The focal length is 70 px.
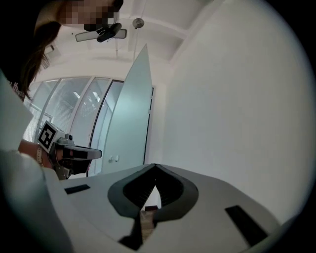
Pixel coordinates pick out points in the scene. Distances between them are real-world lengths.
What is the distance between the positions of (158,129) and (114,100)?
100.8 centimetres

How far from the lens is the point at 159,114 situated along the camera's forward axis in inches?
53.51

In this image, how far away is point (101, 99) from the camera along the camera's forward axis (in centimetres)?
111.0

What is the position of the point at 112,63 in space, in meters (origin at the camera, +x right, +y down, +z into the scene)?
(-1.109, -1.572, 1.351)

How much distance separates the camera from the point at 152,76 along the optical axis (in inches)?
62.19

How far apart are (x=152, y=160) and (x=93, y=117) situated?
1210mm

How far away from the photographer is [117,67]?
1369mm

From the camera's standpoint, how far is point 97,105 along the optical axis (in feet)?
3.515

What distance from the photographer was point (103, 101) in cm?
115.3

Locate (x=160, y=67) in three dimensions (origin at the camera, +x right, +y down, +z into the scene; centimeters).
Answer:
(8.9, -168.3, 176.9)

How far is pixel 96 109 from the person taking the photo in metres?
1.047

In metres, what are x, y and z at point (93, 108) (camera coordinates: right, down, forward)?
(-1.082, -0.315, 1.040)

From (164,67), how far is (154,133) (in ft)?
6.427

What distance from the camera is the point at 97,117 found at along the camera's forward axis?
3.492 ft

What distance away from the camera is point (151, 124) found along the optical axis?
1272 mm
